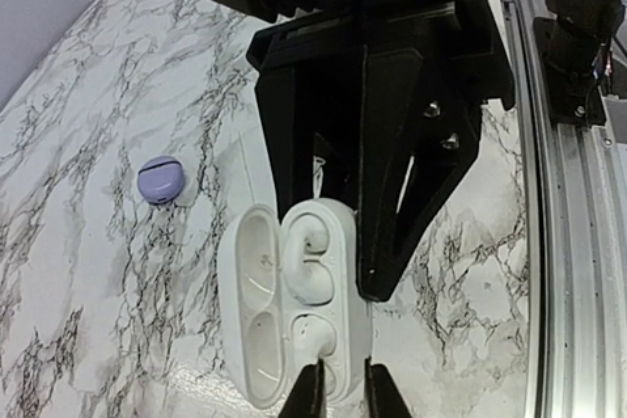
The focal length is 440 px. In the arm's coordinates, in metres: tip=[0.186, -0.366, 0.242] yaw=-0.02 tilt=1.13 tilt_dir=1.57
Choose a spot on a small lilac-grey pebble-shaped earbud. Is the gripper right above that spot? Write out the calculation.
Small lilac-grey pebble-shaped earbud: at (161, 178)
Going straight down, the gripper lands at: (350, 403)
Error right in the picture ≈ -0.185 m
Error up in the picture ≈ 0.221 m
Picture right, in the arm's axes = (cos(yaw), sin(yaw)) = (cos(-0.02), sin(-0.02)) = (1.000, -0.020)
Picture up, in the arm's axes = (-sin(yaw), cos(yaw)) = (0.020, 1.000)
Move = error right × picture right + error up × picture up = -0.185 × (1.000, -0.020) + 0.221 × (0.020, 1.000) = (-0.181, 0.225) m
Target = tip + move = (0.186, -0.366) + (-0.181, 0.225) = (0.005, -0.141) m
Distance to move = √((-0.181)² + 0.225²) = 0.289 m
Lined up (within 0.02 m)? 0.289 ≥ 0.02, so no
